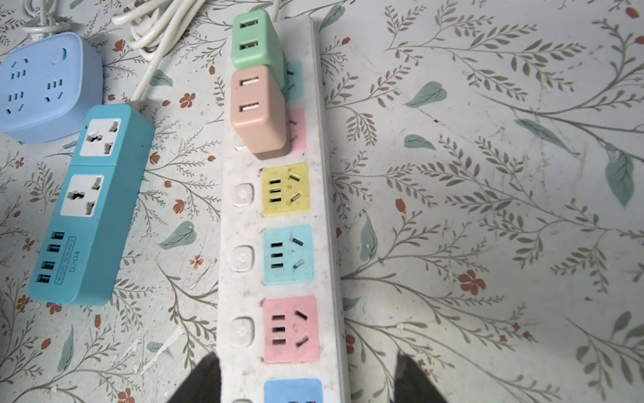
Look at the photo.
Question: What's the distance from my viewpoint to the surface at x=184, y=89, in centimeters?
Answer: Around 29.7 cm.

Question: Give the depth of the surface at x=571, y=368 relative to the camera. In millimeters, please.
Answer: Somewhere near 184 mm.

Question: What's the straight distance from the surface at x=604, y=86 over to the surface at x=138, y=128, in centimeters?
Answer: My estimate is 36.3 cm.

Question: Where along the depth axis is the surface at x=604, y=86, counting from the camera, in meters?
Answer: That's 0.225 m.

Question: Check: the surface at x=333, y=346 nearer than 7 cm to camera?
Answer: No.

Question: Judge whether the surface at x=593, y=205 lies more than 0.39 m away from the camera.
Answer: No.

